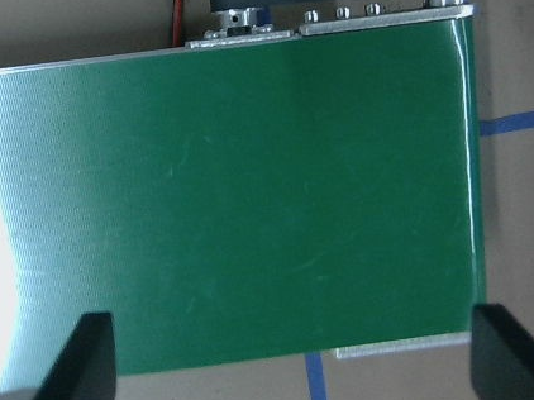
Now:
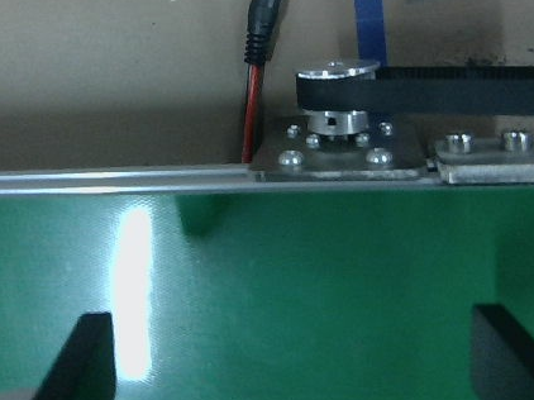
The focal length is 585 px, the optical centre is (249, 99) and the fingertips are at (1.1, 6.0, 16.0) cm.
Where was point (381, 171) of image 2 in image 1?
[267, 34]
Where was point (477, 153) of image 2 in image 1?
[321, 21]
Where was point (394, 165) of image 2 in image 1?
[274, 30]
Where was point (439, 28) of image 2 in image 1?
out of view
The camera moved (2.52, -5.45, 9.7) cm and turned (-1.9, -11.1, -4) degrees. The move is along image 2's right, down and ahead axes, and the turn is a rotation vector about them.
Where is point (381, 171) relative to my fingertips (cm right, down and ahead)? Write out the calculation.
Match in image 1: (267, 34)
Lens distortion: small
With the camera's turn undone = (267, 34) rotated by (1.9, 11.1, 4) degrees = (388, 18)
Disparity in y = 18 - 171 = -153 px
Pixels from centre = 18 - 99 = -81 px
Depth = (focal length * move down - pixels from centre * move ahead) / disparity = (585 * (-5.45) - (-81) * 9.7) / (-153) = (-3188.25 - (-785.7)) / (-153) = -2402.55 / (-153) = 15.7 cm
Right of the camera = (x - centre x) * depth / focal length = (381 - 249) * 15.7 / 585 = 3.5 cm
Down from the camera = (y - centre y) * depth / focal length = (171 - 99) * 15.7 / 585 = 1.9 cm
From the fingertips = (right, down, depth) - fingertips = (3.5, 1.9, 15.7) - (1.1, 6.0, 16.0) = (2.4, -4.1, -0.3) cm
Is that point where the fingertips would close? no
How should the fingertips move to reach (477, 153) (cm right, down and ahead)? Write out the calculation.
Match in image 1: (321, 21)
Lens distortion: small
With the camera's turn undone = (321, 21) rotated by (1.9, 11.1, 4) degrees = (447, 7)
Disparity in y = 7 - 153 = -146 px
Pixels from centre = 7 - 99 = -92 px
Depth = (focal length * move down - pixels from centre * move ahead) / disparity = (585 * (-5.45) - (-92) * 9.7) / (-146) = (-3188.25 - (-892.4)) / (-146) = -2295.85 / (-146) = 15.7 cm
Right of the camera = (x - centre x) * depth / focal length = (477 - 249) * 15.7 / 585 = 6.1 cm
Down from the camera = (y - centre y) * depth / focal length = (153 - 99) * 15.7 / 585 = 1.4 cm
From the fingertips = (right, down, depth) - fingertips = (6.1, 1.4, 15.7) - (1.1, 6.0, 16.0) = (5.0, -4.6, -0.3) cm
Is that point where the fingertips would close? no
